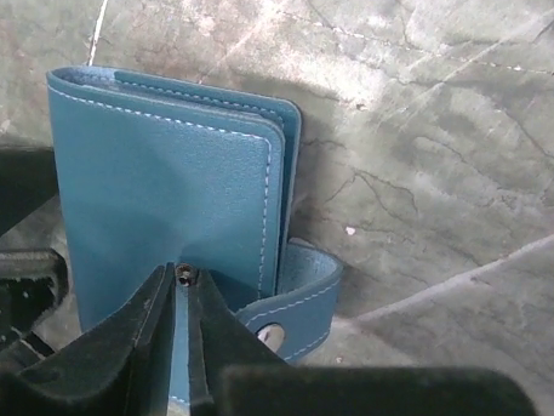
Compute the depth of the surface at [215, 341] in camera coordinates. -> 8.9 centimeters.
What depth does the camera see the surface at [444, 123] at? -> 12.1 centimeters.
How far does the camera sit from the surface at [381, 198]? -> 13.4 centimeters.
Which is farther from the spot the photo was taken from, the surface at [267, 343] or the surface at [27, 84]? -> The surface at [27, 84].
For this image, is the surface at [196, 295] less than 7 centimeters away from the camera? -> No.
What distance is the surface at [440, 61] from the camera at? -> 11.6 centimeters.
